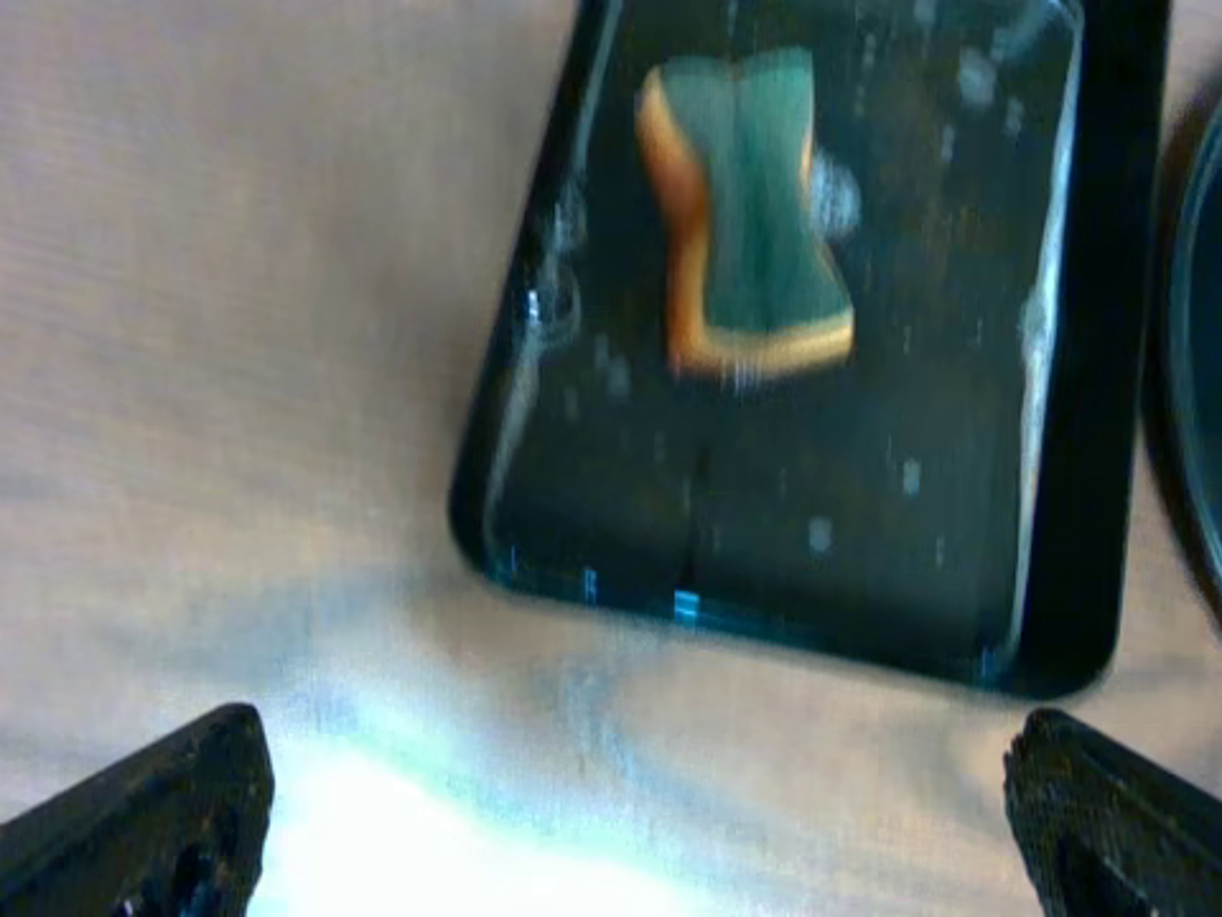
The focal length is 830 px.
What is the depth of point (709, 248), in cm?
24.3
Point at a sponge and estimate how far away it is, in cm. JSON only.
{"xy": [762, 314], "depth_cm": 24.0}
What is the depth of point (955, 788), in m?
0.252
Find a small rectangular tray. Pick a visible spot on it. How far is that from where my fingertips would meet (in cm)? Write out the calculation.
Where the fingertips would meet: at (632, 753), depth ≈ 9.5 cm
Small rectangular tray: at (864, 510), depth ≈ 26.0 cm
Forward = object depth - fingertip depth = 26.0 - 9.5 = 16.5 cm
Right of the fingertips ≈ 7.1 cm
Down from the fingertips ≈ -1.8 cm
Distance = √(forward² + right² + down²) = √(16.5² + 7.1² + (-1.8)²) = 18.1 cm
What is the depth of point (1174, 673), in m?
0.270
